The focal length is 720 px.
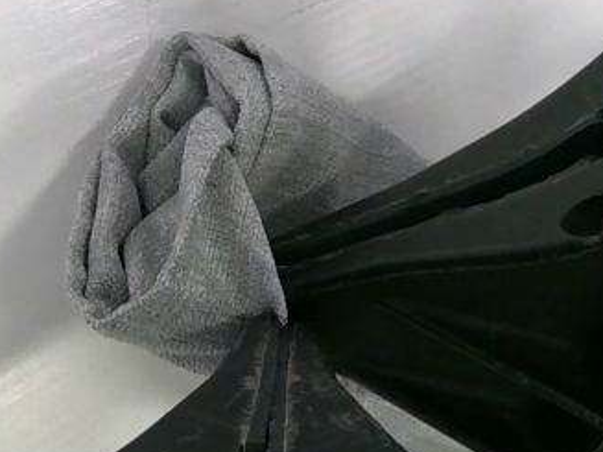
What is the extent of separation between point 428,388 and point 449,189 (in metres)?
0.043

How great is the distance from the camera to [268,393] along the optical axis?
0.330 ft

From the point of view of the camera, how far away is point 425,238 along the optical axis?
0.131 m

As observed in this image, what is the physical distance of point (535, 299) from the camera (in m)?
0.131

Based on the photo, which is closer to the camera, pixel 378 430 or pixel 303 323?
pixel 378 430

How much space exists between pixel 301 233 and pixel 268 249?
1.2cm

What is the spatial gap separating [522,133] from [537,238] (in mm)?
27

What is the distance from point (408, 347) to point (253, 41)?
0.083 metres

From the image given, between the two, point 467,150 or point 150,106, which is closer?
point 467,150

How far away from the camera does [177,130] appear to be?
6.44 inches

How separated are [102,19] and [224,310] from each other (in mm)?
73

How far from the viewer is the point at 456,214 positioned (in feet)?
0.426

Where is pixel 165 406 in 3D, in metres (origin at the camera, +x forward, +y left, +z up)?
(0.191, 0.036, -0.048)

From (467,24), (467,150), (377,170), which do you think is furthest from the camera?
(467,24)

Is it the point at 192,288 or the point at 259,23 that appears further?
the point at 259,23

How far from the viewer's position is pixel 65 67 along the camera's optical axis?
0.161m

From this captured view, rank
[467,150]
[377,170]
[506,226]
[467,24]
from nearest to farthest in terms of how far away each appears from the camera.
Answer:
[506,226]
[467,150]
[377,170]
[467,24]

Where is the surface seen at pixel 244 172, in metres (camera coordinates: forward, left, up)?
(0.151, 0.012, 0.011)

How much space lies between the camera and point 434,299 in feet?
0.448

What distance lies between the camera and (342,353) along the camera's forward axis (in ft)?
0.493

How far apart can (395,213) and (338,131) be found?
0.122 ft

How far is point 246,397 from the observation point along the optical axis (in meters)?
0.099

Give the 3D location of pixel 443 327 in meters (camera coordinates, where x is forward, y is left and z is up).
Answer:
(0.139, -0.028, -0.020)
